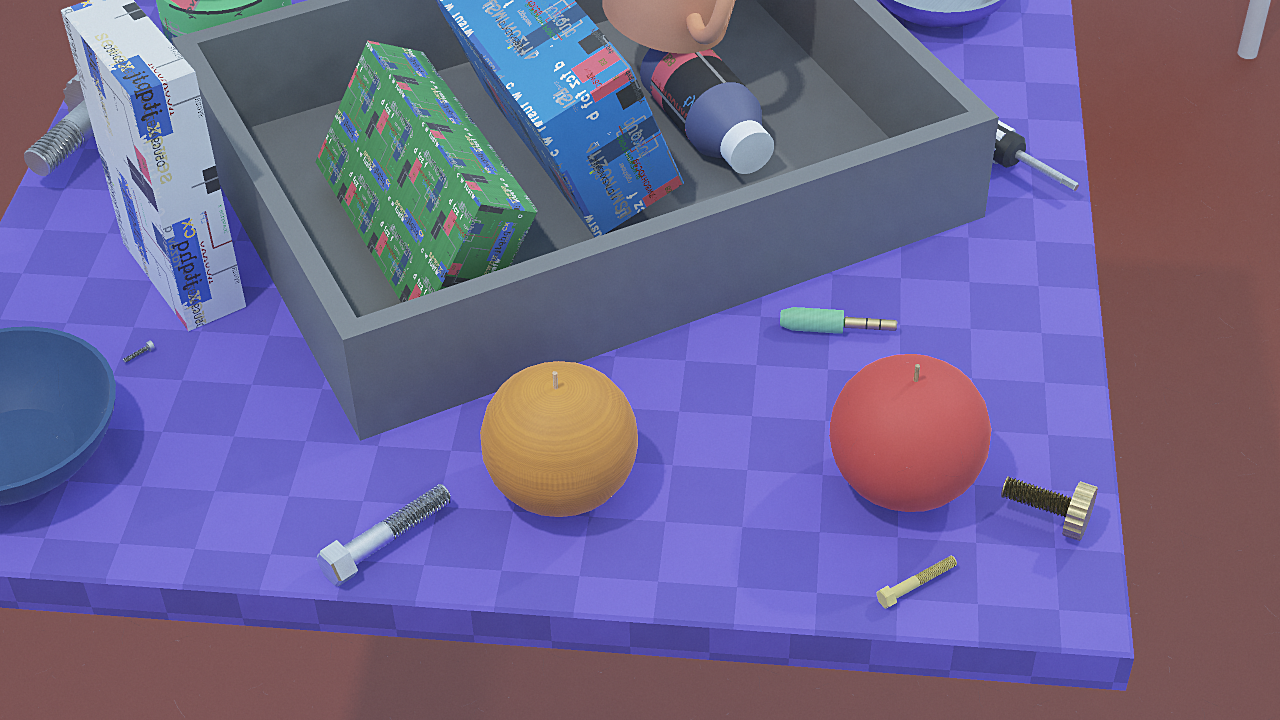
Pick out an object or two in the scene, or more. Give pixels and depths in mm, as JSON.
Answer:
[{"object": "box", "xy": [420, 176], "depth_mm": 1081}]

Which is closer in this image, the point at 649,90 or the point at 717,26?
the point at 717,26

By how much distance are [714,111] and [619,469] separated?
0.29 m

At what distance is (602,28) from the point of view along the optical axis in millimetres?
1307

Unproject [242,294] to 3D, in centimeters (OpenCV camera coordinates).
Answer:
(-22.8, -3.8, 111.1)

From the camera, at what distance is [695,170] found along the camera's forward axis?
1.20 meters

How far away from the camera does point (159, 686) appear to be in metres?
2.07

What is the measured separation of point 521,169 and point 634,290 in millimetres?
172

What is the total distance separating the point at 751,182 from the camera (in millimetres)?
1187

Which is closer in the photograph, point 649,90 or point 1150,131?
point 649,90

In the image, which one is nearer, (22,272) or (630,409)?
(630,409)

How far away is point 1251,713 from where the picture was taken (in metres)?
2.02

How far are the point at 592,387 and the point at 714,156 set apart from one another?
271mm

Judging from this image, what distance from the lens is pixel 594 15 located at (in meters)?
1.31

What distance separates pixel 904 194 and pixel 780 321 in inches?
4.23

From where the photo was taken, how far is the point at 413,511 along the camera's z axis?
98.6cm

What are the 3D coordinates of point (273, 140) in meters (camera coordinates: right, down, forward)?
(-0.232, -0.139, 1.225)

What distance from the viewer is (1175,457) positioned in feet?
7.48
